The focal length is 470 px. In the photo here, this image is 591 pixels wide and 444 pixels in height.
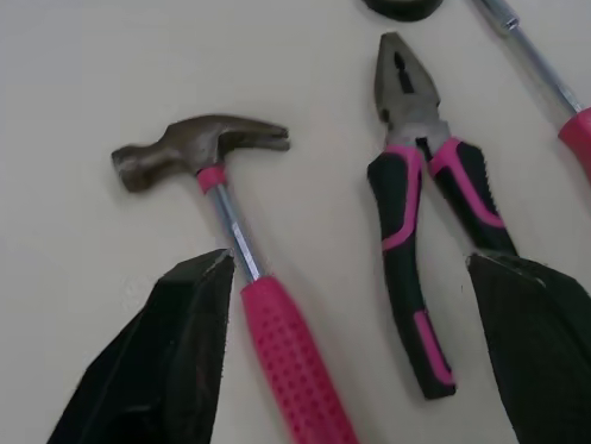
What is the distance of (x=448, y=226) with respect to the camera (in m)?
0.183

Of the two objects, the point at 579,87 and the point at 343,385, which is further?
the point at 579,87

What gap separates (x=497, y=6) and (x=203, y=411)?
0.217m

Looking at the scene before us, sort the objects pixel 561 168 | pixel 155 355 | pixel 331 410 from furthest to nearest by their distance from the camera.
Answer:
pixel 561 168 → pixel 331 410 → pixel 155 355

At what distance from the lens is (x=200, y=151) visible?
0.624 ft

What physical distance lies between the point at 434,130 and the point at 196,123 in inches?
3.80

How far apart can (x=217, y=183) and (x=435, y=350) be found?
0.104 m

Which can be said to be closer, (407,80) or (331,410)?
(331,410)

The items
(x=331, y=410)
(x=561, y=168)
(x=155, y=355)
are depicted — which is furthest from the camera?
(x=561, y=168)

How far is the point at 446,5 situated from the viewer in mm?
216

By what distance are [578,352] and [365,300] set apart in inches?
4.53

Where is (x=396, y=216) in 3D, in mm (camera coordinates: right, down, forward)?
(38, -2, 177)

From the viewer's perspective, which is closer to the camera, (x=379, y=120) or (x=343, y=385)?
(x=343, y=385)

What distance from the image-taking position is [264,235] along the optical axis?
18.8 cm

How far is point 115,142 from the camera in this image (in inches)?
7.97

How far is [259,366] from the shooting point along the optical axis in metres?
0.169

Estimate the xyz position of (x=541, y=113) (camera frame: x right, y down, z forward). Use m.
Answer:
(0.105, -0.046, 0.195)

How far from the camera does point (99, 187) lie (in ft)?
0.643

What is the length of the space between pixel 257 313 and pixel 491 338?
9.5 centimetres

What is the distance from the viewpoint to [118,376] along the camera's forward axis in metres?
0.064

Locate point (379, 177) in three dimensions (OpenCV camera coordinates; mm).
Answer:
(33, -17, 184)

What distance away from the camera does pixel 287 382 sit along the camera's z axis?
16.1 centimetres

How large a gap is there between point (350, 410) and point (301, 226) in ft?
0.230
